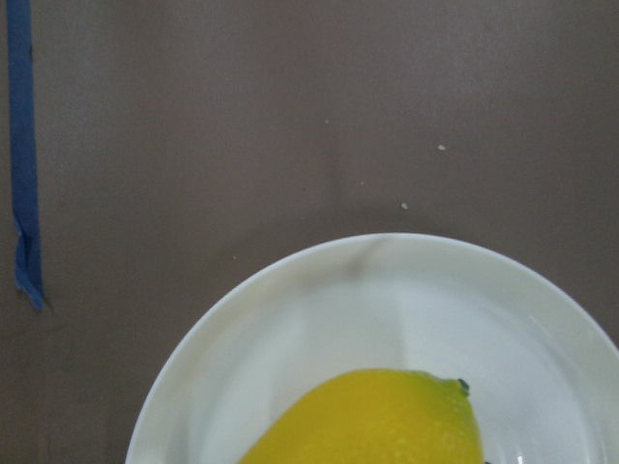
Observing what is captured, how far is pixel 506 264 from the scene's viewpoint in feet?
0.516

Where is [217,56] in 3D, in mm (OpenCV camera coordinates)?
(-37, -71, 180)

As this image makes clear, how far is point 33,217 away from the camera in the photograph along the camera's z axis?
0.567 feet

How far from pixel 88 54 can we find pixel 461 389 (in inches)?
7.66

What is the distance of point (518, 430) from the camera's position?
166 mm

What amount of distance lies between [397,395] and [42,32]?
19.7cm

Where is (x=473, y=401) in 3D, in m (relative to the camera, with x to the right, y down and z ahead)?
(0.061, 0.062, 0.168)

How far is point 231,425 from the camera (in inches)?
6.43

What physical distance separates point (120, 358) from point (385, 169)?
12.5 centimetres

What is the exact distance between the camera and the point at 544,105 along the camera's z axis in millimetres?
182

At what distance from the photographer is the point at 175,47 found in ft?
0.590

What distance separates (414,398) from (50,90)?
182 mm

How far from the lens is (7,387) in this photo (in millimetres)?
167

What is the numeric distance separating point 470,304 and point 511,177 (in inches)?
2.12

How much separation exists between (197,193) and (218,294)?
4.0 cm

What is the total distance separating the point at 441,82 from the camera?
181mm

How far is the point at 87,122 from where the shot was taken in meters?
0.176

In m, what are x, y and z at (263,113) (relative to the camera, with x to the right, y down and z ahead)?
(-0.018, -0.048, 0.178)
